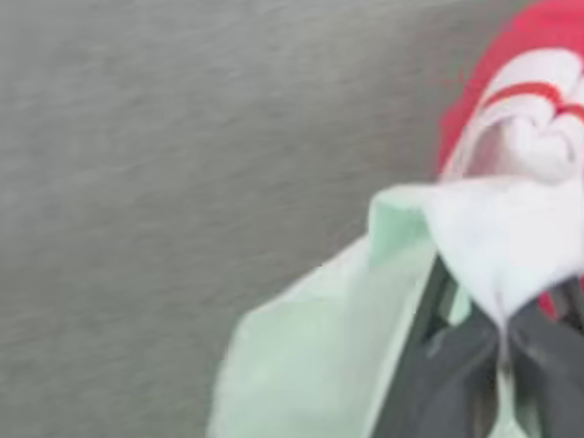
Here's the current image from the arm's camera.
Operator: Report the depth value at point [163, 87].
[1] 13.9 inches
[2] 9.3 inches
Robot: 2
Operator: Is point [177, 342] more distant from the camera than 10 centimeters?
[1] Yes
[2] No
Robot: 1
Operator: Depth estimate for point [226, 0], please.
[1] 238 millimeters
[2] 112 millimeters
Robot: 1
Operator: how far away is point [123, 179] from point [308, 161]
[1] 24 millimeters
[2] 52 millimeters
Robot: 2
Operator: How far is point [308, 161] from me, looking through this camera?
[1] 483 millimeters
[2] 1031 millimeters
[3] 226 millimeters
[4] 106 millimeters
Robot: 3
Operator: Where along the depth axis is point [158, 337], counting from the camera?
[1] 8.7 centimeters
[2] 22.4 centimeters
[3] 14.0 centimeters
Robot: 2
